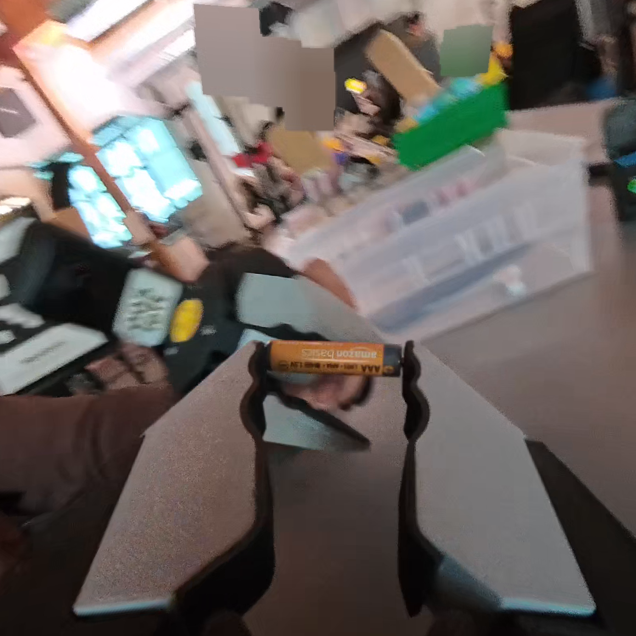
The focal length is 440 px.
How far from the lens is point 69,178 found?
7.672ft

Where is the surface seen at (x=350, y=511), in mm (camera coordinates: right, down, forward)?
(21, 122, 259)

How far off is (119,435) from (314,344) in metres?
0.35

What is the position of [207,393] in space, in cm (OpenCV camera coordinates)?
(-2.6, 1.9, 10.6)

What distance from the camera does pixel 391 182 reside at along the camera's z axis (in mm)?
1281

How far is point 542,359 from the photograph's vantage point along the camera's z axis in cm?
30.1

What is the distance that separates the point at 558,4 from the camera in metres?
1.90

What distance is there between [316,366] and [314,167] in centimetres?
186.1

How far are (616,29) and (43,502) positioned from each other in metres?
1.98

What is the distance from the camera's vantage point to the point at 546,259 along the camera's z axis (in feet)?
1.21

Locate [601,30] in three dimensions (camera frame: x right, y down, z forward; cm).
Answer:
(89.5, -87.9, 151.5)

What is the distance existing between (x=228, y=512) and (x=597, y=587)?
5.9 centimetres

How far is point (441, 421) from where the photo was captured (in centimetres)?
9.5

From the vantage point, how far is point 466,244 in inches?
14.41

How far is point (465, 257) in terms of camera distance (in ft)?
1.22

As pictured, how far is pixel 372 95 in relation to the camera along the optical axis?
200.03 inches
